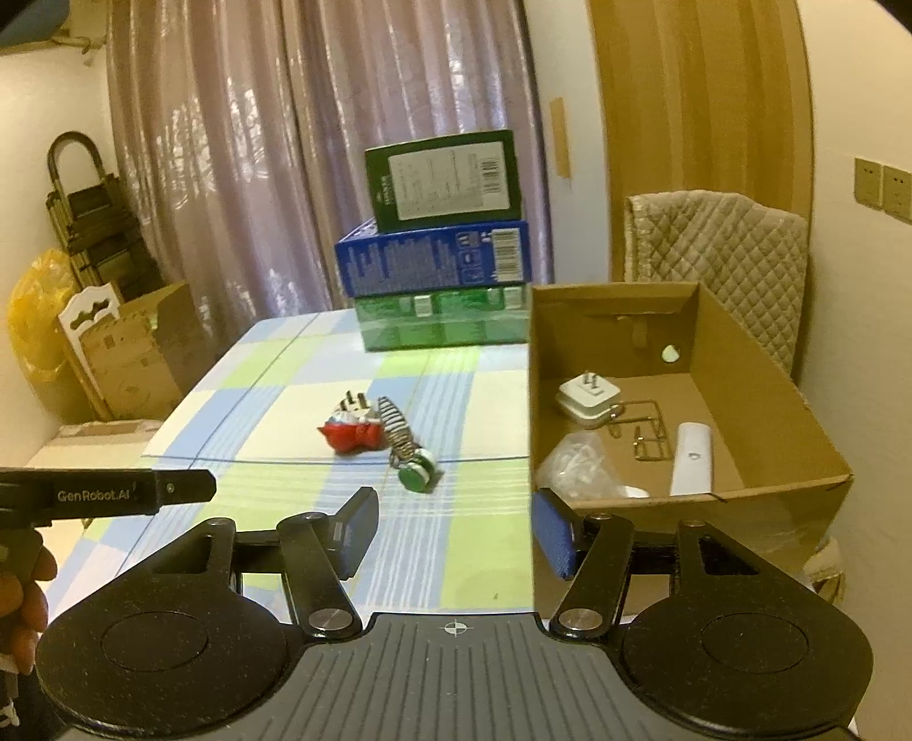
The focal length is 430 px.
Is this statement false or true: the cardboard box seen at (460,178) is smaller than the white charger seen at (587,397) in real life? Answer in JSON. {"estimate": "false"}
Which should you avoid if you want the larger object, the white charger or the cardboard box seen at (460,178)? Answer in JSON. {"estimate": "the white charger"}
